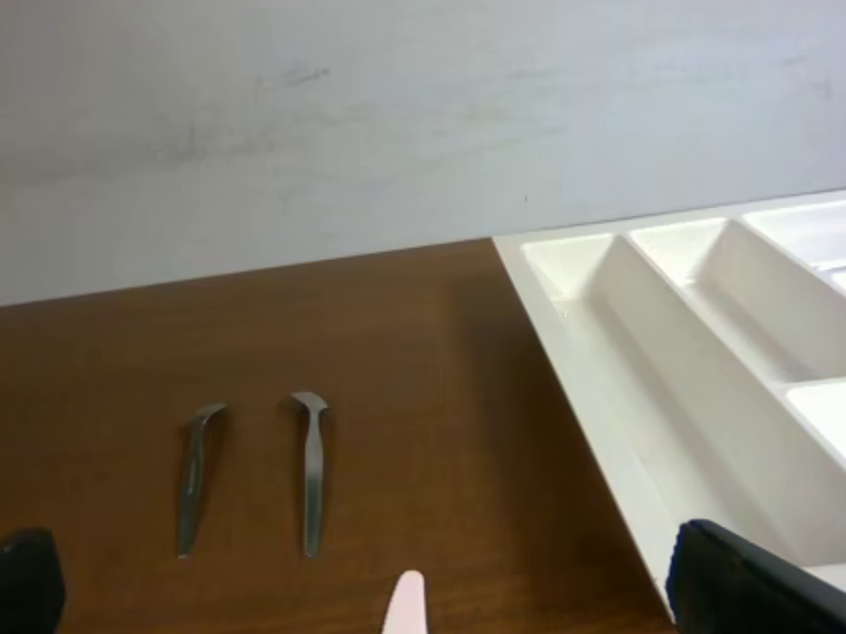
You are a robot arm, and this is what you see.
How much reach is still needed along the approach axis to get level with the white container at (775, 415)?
Approx. 18.0 centimetres
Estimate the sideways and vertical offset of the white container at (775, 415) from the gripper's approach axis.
18.9 centimetres right / 9.4 centimetres down
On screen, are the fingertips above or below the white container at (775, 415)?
Below
